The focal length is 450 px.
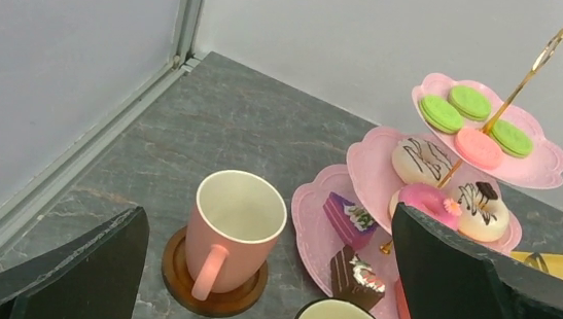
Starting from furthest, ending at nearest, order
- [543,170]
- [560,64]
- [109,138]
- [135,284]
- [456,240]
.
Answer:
[560,64] > [109,138] > [543,170] > [135,284] > [456,240]

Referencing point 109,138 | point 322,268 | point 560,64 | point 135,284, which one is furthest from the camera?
point 560,64

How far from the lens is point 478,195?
0.479 m

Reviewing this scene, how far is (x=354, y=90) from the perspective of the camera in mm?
762

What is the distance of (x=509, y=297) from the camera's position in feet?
0.256

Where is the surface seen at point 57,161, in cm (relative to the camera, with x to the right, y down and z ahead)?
(-28.1, 0.2, 55.1)

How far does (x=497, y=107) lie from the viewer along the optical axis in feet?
1.506

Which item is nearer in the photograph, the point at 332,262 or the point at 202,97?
the point at 332,262

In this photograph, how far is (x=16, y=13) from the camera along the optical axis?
1.256 feet

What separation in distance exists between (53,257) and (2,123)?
402mm

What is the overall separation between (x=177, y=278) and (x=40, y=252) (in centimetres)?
13.0

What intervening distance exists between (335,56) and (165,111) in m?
0.297

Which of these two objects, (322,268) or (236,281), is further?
(322,268)

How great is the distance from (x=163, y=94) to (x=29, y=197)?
23.3 cm

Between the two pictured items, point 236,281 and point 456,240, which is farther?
point 236,281

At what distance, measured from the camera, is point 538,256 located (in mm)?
607

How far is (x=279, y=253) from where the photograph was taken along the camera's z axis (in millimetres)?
504

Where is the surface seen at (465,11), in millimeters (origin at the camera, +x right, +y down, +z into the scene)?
(268, -216, 650)

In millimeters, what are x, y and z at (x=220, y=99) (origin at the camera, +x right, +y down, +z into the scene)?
(-94, -93, 685)

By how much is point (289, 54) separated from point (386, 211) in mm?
391

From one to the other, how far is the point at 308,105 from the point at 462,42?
0.257 meters

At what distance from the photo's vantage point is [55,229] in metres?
0.434

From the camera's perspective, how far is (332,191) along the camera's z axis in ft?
1.842
